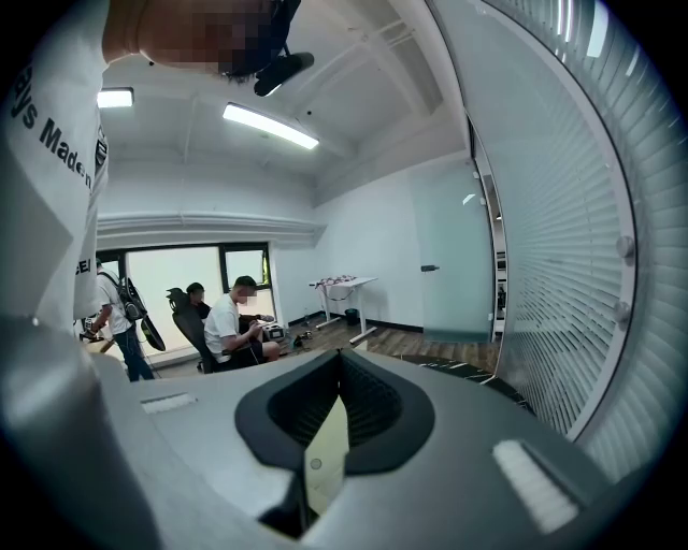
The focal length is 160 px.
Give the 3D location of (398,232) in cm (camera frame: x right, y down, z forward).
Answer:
(80.8, -55.1, 224.4)

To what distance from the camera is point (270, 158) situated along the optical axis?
8.079ft

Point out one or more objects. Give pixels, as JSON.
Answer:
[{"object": "glass wall", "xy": [558, 214]}, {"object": "lid", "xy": [326, 452]}]

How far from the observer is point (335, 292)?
10.690 ft

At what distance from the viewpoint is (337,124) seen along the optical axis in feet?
6.550

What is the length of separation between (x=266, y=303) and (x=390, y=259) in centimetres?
242.7

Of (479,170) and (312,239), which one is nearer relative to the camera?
(479,170)

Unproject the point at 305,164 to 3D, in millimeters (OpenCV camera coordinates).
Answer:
(-723, -2112, 2876)

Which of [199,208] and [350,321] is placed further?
[350,321]

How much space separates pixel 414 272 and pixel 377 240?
75.0 cm

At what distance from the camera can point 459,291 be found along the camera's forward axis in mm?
1683

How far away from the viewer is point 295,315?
3.161 m

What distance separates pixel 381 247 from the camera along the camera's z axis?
2.453 meters

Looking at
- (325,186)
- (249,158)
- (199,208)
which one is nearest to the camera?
(199,208)

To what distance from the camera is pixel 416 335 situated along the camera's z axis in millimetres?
2074

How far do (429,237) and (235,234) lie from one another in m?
2.894

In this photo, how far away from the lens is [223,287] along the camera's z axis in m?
2.428

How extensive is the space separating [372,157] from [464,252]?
2060 millimetres
